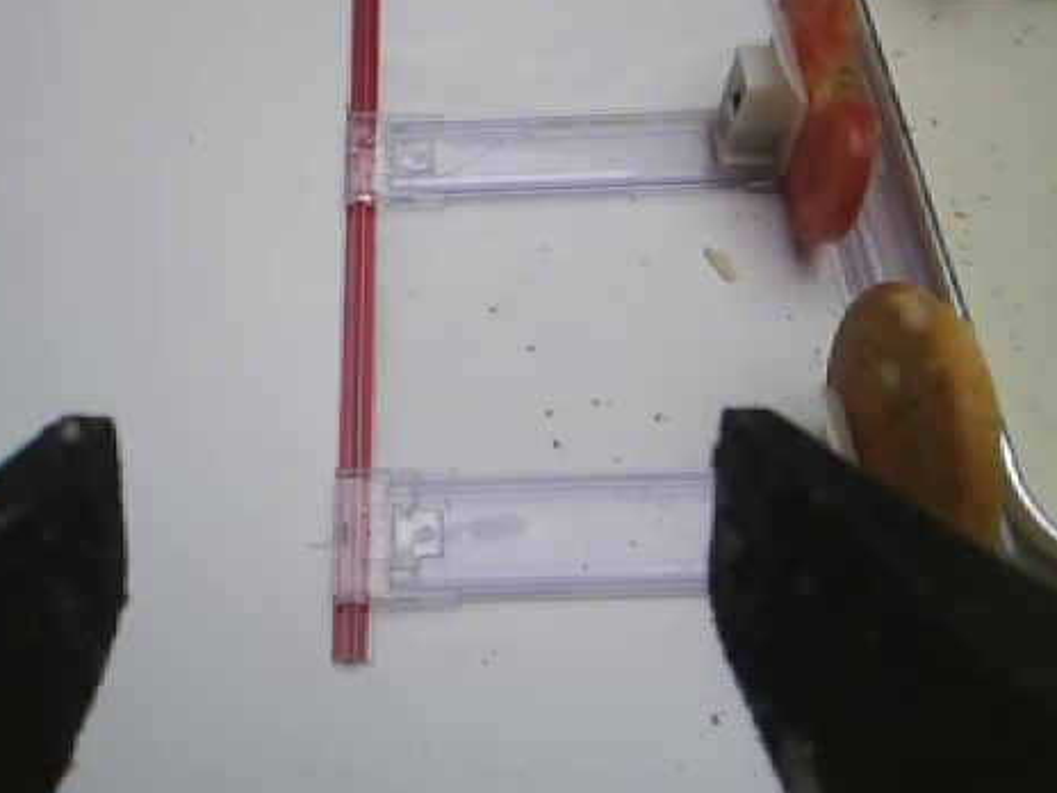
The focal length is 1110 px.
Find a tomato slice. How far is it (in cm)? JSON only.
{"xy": [830, 169], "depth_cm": 34.0}
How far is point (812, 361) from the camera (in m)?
0.349
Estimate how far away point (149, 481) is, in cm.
33.6
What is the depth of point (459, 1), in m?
0.439
